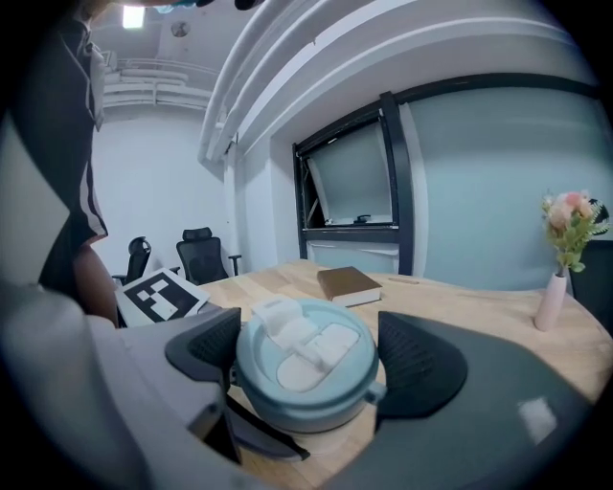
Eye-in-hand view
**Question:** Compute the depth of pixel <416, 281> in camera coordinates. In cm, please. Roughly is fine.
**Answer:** Pixel <416, 281> appears at a camera distance of 48 cm.

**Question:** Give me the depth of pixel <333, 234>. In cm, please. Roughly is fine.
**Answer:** As far as I can tell, pixel <333, 234> is 114 cm from the camera.

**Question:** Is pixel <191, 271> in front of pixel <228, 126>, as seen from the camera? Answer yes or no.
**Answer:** no

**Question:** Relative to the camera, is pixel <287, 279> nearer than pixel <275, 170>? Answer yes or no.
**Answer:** yes

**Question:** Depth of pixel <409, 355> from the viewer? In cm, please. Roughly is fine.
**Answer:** The estimated depth of pixel <409, 355> from the camera is 5 cm.

